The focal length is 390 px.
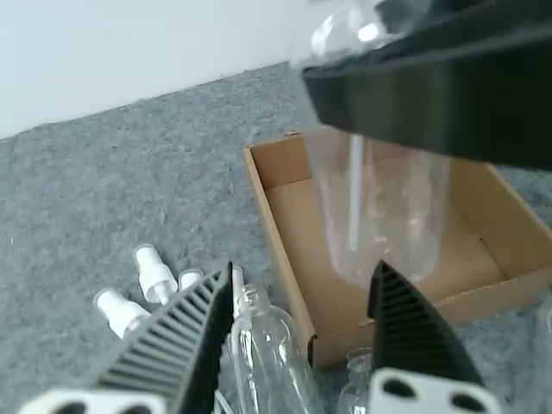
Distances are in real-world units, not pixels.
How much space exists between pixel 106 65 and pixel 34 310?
27.6 centimetres

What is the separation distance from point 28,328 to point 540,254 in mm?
354

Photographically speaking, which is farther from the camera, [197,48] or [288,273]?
[197,48]

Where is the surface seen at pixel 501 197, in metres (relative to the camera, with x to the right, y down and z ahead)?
(0.155, -0.008, 0.267)

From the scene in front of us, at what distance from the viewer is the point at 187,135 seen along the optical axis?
42.0 centimetres

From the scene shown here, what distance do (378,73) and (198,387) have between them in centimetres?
7.1

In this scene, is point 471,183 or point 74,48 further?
point 74,48

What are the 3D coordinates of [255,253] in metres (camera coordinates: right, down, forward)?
(-0.015, 0.035, 0.310)

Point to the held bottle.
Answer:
[379,207]

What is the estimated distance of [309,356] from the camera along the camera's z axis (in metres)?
0.233

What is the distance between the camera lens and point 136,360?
8.4 centimetres

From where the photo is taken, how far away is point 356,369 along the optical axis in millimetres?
244

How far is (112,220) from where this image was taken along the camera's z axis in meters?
0.350

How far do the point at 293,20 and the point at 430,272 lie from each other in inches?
13.62

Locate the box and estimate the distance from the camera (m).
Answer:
[289,198], 0.340 m

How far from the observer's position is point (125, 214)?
353 mm

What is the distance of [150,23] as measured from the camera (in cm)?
42.3

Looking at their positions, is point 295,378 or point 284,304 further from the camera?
point 284,304

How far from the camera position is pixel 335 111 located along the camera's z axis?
3.16 inches
